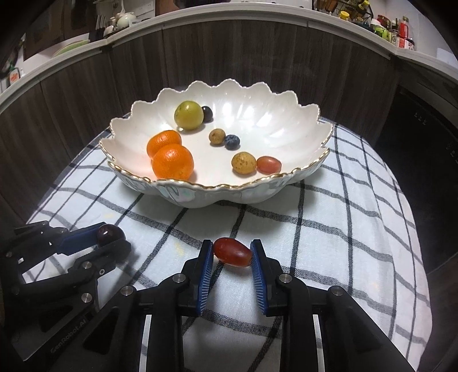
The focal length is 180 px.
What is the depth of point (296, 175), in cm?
13.4
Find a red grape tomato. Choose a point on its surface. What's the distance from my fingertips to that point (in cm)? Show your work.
Where the fingertips would meet: at (233, 246), depth ~ 12.9 cm
Red grape tomato: at (232, 252), depth ~ 11.1 cm
Ahead = object depth - fingertip depth = 11.1 - 12.9 = -1.8 cm
Right of the fingertips ~ 0.0 cm
Down from the fingertips ~ 0.0 cm
Total distance = sqrt(ahead**2 + right**2 + down**2) = sqrt((-1.8)**2 + 0.0**2 + 0.0**2) = 1.8 cm
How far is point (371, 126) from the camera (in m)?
0.55
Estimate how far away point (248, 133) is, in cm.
26.5
